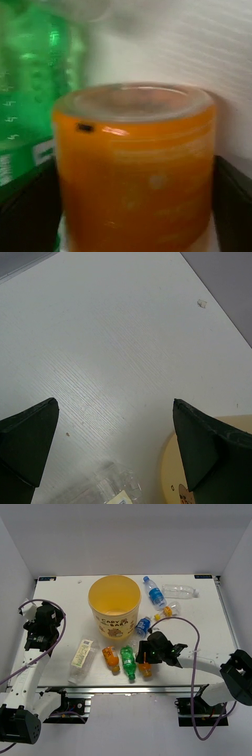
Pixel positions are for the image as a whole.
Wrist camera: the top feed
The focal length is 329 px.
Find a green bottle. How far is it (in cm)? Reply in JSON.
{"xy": [3, 114], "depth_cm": 13.8}
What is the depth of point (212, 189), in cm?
14.1
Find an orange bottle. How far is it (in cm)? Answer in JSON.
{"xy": [134, 189], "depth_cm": 10.9}
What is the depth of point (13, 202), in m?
0.09
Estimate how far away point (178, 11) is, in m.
0.14
